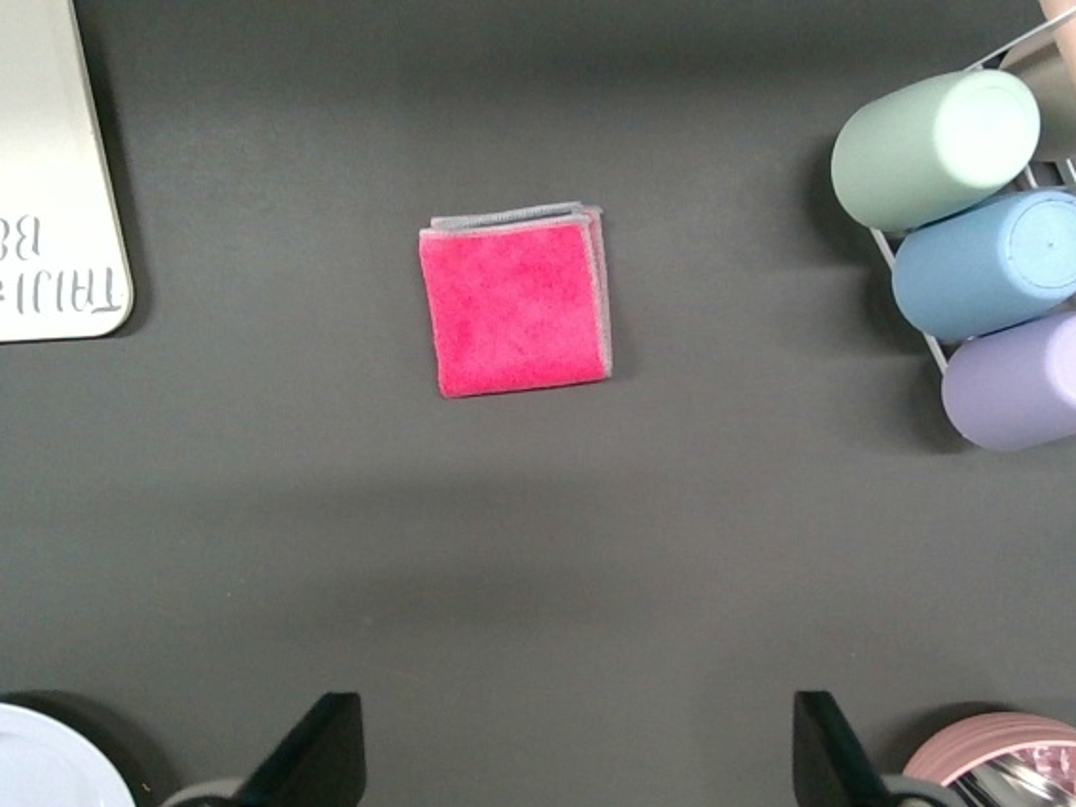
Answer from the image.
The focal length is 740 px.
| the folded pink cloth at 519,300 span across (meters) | 0.123 |
